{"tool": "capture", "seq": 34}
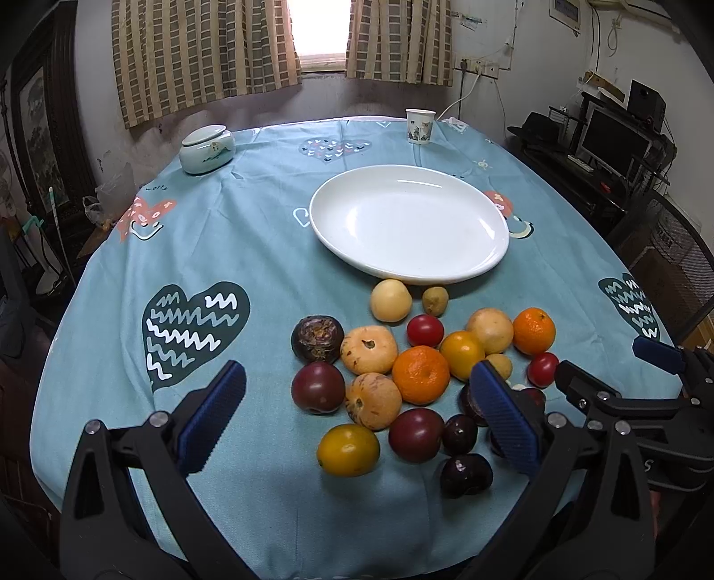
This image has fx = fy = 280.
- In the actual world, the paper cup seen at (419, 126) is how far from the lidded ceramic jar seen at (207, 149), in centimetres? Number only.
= 48.0
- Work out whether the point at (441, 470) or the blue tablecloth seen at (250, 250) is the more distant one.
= blue tablecloth seen at (250, 250)
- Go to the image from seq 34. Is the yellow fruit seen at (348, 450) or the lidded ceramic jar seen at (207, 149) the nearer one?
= yellow fruit
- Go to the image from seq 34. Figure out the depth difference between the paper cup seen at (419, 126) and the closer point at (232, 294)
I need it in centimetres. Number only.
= 28.4
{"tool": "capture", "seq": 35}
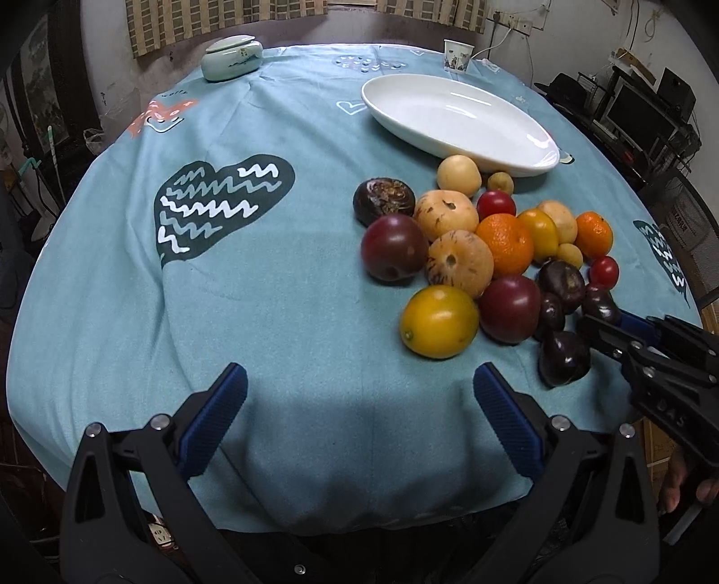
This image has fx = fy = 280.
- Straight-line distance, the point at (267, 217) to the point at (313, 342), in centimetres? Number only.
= 10.4
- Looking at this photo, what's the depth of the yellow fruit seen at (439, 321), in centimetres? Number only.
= 12.6
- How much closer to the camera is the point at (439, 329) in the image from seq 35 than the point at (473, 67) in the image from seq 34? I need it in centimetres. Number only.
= 80.4
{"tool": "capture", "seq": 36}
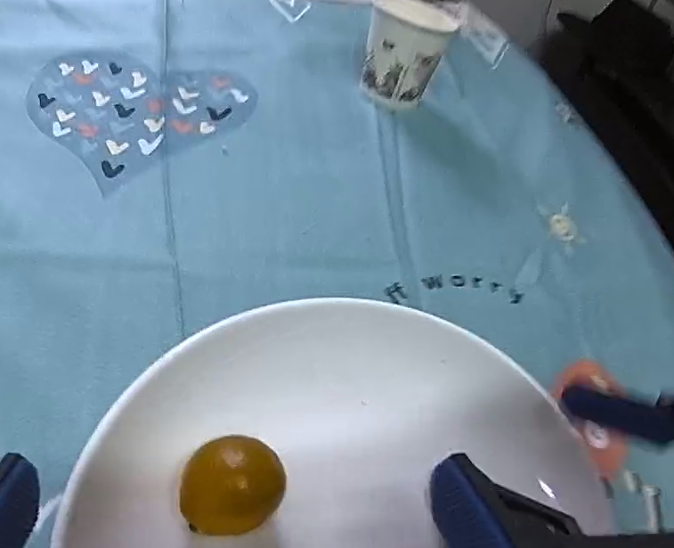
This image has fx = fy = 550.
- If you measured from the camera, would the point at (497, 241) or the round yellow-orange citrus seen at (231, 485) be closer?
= round yellow-orange citrus seen at (231, 485)
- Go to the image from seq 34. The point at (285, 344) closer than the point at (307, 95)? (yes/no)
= yes
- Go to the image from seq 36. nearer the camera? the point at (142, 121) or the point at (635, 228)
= point at (142, 121)
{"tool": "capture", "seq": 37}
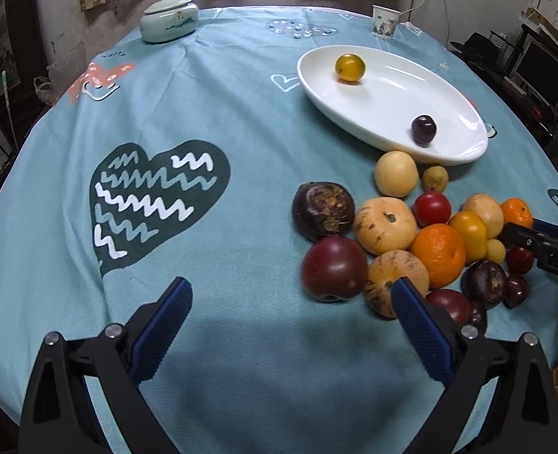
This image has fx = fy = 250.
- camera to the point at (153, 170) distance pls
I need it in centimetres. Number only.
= 19.9
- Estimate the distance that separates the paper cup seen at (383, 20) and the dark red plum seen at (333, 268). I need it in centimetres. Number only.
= 60.9
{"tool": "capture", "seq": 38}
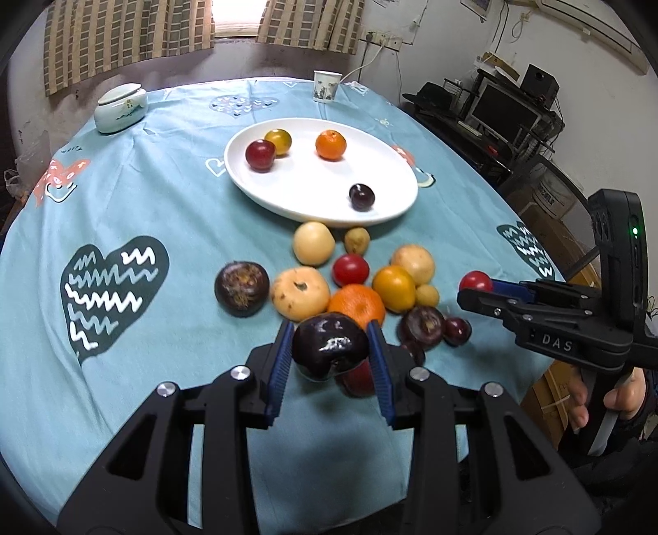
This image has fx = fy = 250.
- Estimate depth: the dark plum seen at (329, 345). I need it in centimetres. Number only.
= 10.3
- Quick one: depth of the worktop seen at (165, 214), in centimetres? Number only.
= 23.6
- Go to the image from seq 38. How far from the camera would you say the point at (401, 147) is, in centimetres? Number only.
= 44.9
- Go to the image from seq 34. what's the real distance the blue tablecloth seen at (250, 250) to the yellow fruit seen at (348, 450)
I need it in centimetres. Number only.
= 26.1
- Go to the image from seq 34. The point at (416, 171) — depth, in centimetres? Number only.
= 41.3
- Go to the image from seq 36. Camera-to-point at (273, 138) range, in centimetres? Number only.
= 37.3
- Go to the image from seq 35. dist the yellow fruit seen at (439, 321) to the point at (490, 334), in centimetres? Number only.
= 4.5
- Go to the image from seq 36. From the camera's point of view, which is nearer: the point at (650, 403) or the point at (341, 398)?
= point at (650, 403)
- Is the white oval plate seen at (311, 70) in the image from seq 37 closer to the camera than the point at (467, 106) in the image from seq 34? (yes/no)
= yes
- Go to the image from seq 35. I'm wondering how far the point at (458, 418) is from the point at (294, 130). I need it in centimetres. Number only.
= 30.5
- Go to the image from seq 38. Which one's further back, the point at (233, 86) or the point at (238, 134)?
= point at (233, 86)
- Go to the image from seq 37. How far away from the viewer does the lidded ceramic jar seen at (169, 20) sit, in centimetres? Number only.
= 33.9
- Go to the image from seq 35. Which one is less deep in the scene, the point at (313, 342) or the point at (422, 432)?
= point at (422, 432)
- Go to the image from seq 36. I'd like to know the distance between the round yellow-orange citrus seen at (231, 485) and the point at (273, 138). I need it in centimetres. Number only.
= 25.4
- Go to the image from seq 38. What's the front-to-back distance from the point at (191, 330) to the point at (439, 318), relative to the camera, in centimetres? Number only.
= 3.1
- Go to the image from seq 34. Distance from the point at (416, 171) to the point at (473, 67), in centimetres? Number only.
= 111.4
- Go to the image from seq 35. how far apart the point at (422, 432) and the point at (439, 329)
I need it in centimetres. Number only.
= 5.2
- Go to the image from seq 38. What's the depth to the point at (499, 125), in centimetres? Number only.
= 109.7
